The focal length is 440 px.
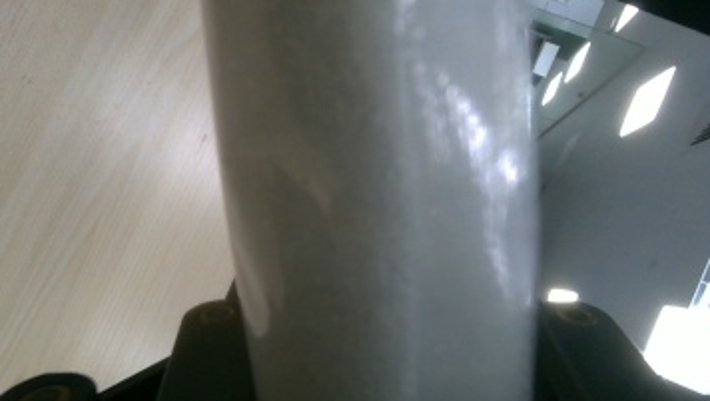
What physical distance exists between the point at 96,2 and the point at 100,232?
130 millimetres

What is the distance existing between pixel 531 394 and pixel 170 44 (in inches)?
10.06

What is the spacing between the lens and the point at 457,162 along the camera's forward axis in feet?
0.190

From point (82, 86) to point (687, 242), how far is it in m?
2.444

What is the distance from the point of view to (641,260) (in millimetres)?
2175

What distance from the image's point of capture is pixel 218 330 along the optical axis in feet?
0.236

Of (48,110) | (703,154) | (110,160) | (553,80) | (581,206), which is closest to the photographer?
(48,110)

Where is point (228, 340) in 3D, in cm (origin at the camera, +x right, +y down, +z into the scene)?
(-2.1, 2.3, 6.9)

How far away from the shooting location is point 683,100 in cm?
233.6

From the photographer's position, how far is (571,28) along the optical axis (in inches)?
119.48

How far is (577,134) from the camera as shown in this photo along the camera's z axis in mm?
2921

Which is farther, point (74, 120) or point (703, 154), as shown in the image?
point (703, 154)

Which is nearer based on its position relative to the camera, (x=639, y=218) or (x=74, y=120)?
(x=74, y=120)

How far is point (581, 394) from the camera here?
59mm

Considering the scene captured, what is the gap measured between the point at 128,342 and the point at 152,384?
315 mm

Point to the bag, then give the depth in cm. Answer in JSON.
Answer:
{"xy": [377, 216], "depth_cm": 5.6}

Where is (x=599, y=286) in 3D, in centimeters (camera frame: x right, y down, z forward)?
(127.2, 45.0, 231.6)

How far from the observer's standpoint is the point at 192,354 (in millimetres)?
66
